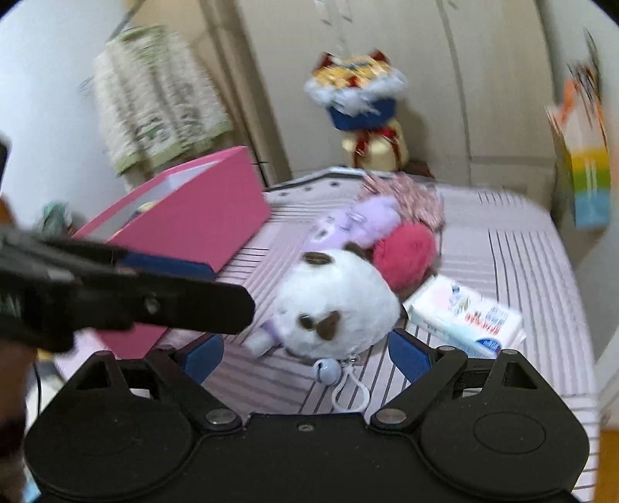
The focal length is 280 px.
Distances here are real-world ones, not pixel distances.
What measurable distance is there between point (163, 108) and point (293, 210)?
0.925m

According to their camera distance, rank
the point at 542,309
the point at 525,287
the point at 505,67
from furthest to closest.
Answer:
the point at 505,67
the point at 525,287
the point at 542,309

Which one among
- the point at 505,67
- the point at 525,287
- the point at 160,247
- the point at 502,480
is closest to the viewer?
the point at 502,480

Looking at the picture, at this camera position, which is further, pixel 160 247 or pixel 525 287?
pixel 160 247

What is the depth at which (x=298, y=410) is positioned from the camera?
0.571ft

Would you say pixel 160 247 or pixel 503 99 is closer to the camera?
pixel 160 247

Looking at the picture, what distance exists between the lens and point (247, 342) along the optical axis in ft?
0.726

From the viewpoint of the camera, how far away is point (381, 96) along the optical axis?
62.4 centimetres

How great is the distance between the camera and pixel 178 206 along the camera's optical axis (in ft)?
0.889

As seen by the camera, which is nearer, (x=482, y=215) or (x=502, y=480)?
(x=502, y=480)

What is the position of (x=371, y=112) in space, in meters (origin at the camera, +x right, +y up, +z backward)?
(0.170, 0.415, -0.667)

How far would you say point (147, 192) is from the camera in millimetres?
428

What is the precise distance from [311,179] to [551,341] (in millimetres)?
482

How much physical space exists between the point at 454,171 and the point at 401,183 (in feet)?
2.448

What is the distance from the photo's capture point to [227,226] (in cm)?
33.8

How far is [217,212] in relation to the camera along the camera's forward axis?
1.055ft

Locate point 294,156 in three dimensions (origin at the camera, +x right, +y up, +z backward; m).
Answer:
(-0.044, 0.452, -1.097)

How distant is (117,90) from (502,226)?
1.225m

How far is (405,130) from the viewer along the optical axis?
86.9 cm

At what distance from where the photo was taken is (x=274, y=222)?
15.97 inches

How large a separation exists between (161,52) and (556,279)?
4.619 feet

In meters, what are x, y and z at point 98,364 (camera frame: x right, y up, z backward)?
(-0.062, -0.028, -0.068)

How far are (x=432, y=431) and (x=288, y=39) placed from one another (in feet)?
3.718
